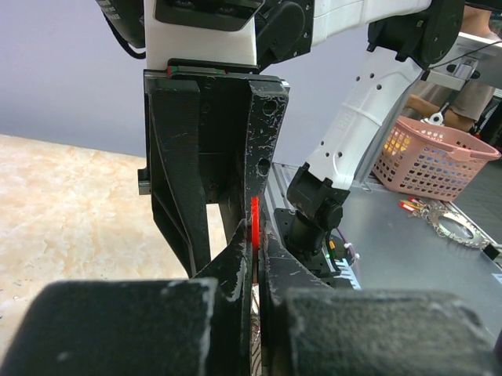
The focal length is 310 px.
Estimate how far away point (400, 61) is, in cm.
38.1
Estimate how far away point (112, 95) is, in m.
0.665
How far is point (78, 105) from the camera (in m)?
0.667
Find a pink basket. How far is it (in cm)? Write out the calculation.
Location: (426, 160)
Endpoints: (383, 150), (477, 172)
Size in pixels = sqrt((477 - 383)**2 + (172 - 150)**2) = 97 px
Real size ~ 24.7 cm
Distance = focal length * real size / size in pixels = 310 * 24.7 / 97 = 78.9 cm
